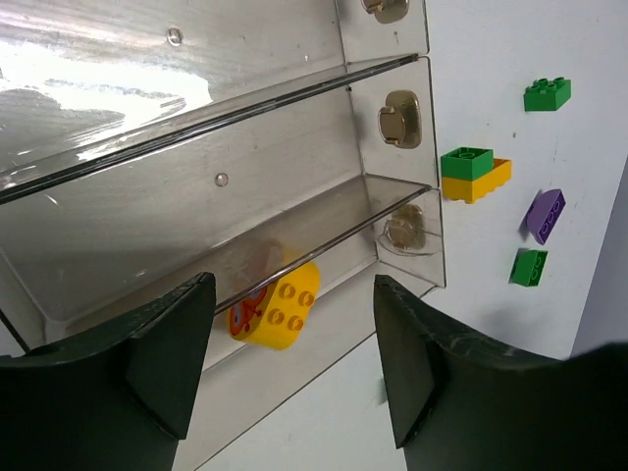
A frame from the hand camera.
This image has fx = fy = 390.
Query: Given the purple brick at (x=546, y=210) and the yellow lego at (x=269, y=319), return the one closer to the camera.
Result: Closer: the yellow lego
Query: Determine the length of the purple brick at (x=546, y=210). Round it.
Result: Around 6 centimeters long.
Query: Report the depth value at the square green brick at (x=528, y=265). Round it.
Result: It's roughly 47 centimeters from the lens.
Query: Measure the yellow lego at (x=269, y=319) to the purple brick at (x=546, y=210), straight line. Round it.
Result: Just about 39 centimeters.
